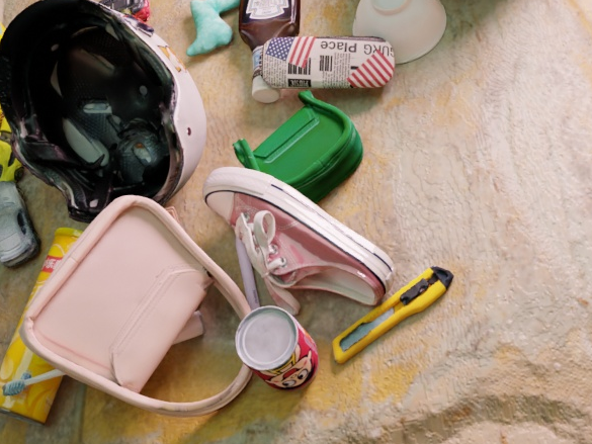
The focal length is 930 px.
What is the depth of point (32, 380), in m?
0.986
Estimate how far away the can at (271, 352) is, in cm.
94.6
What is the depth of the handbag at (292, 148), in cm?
107.3
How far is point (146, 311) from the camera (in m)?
0.921
